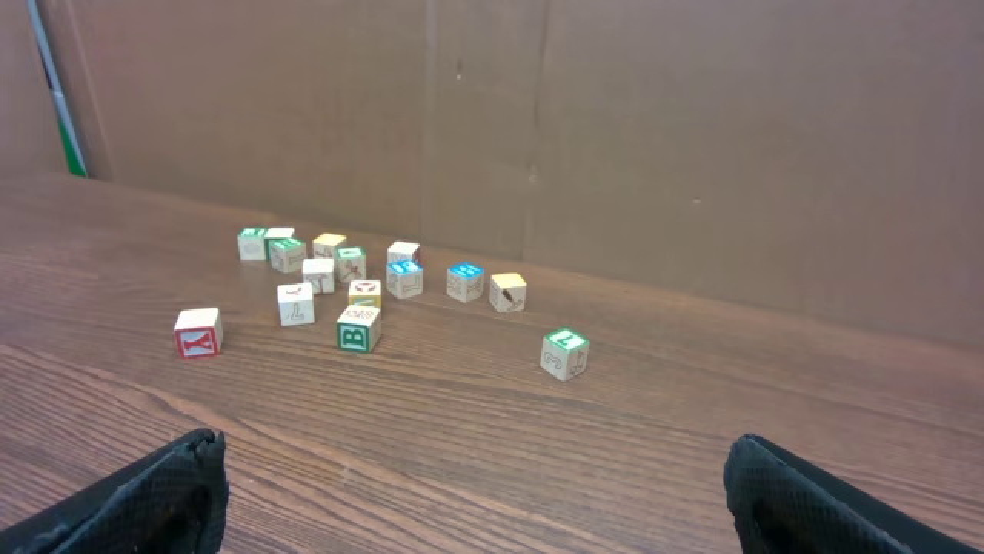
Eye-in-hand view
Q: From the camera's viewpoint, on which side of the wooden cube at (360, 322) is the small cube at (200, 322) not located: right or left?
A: right
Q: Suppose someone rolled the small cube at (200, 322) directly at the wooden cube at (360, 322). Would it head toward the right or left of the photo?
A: right
